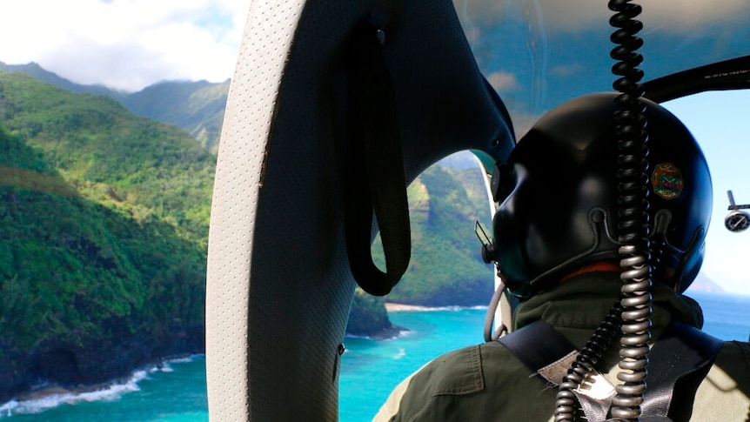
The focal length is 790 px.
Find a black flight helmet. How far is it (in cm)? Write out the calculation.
Position in the image: (586, 196)
Endpoints: (496, 213), (710, 180)
Size in the image = sqrt((710 - 496)^2 + (213 - 180)^2) = 217 px
True size ≈ 28.8 cm
Distance from the camera = focal length * true size / size in the image = 790 * 28.8 / 217 = 104.8 cm
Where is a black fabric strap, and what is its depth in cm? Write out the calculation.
Position in the image: (372, 165)
Endpoints: (367, 22), (380, 293)
Size in the image = sqrt((380 - 367)^2 + (293 - 22)^2) = 271 px
True size ≈ 30.3 cm
Distance from the camera = focal length * true size / size in the image = 790 * 30.3 / 271 = 88.3 cm
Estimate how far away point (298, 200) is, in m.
0.848
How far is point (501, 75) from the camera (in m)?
1.524
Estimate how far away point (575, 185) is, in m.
1.031
